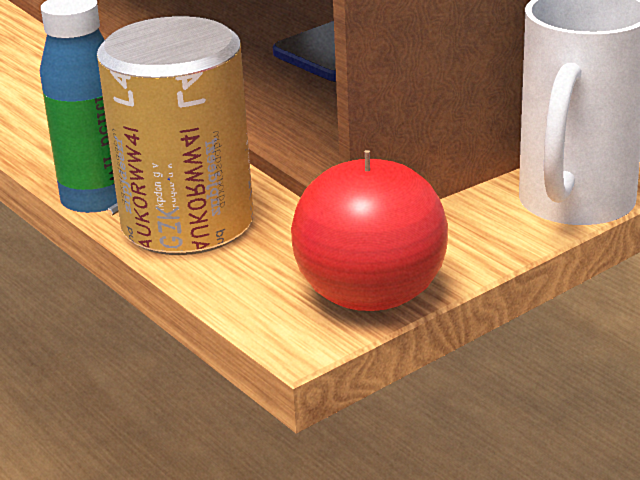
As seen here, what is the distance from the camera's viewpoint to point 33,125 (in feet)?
2.861

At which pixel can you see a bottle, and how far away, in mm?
(76, 105), 734 mm

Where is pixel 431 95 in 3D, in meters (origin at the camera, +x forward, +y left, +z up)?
(0.728, -0.060, 0.078)

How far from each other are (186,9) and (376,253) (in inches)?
17.44

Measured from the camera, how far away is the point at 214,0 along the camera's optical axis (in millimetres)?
1026

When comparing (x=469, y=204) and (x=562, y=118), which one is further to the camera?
(x=469, y=204)

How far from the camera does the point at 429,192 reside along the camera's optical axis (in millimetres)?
649

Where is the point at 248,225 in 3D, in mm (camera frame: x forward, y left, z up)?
(738, 39, 8)

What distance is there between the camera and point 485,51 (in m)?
0.738

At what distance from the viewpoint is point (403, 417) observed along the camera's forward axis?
1.579m

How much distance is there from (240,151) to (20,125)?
0.730 ft

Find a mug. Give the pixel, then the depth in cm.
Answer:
(591, 108), 69.7 cm

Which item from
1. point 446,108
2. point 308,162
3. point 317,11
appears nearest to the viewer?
point 446,108

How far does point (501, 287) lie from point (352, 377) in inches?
3.92

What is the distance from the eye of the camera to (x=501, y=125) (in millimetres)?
769

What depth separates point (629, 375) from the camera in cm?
163.0

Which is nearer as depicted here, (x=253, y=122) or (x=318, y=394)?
(x=318, y=394)

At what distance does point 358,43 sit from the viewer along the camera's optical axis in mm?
684

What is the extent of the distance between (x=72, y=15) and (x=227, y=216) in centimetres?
13.4
